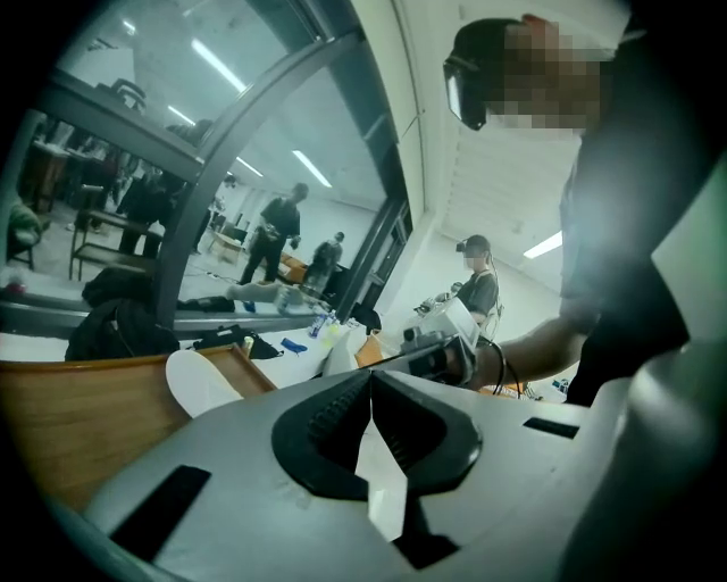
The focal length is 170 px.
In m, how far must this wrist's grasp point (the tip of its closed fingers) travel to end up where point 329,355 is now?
1.26

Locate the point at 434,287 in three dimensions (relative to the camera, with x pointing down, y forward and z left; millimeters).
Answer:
(-85, 3502, -1385)

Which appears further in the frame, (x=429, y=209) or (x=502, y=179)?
(x=429, y=209)

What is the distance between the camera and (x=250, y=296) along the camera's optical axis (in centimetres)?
141.4

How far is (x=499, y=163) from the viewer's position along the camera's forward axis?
1.47m

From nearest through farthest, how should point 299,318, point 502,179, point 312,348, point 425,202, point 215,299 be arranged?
point 215,299 → point 312,348 → point 299,318 → point 502,179 → point 425,202

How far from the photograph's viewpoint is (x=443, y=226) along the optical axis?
11.659 feet

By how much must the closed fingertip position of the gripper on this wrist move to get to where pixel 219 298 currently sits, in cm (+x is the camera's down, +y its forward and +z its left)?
(-0.8, 75.9, 92.7)

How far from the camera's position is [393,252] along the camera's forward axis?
2.85 m

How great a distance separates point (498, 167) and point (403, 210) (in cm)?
133.7

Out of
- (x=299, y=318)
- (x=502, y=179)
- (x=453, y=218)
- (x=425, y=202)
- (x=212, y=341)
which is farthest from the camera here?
(x=453, y=218)

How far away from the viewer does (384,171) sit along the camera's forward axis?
1.60m

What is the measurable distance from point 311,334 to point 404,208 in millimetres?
1854

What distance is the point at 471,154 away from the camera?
158.2cm

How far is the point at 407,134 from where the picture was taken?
46.16 inches

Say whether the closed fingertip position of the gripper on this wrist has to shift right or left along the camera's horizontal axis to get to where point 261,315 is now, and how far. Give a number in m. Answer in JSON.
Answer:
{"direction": "left", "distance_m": 0.756}

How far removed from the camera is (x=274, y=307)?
4.619 feet

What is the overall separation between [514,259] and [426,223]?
2161mm

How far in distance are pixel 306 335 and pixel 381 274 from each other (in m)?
1.83

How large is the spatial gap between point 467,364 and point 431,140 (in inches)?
84.12

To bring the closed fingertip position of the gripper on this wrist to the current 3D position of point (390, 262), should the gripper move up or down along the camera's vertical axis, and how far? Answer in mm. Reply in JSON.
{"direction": "up", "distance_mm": 544}

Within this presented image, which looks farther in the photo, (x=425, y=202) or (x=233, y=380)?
(x=425, y=202)

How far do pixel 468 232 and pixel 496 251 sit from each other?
2.460ft

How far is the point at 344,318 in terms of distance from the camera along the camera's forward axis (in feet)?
6.62

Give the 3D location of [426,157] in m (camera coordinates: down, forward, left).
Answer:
(-1.576, 1.675, -0.679)

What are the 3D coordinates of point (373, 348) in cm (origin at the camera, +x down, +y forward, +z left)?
(53.2, 154.8, -4.0)

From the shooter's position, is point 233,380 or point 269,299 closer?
point 233,380
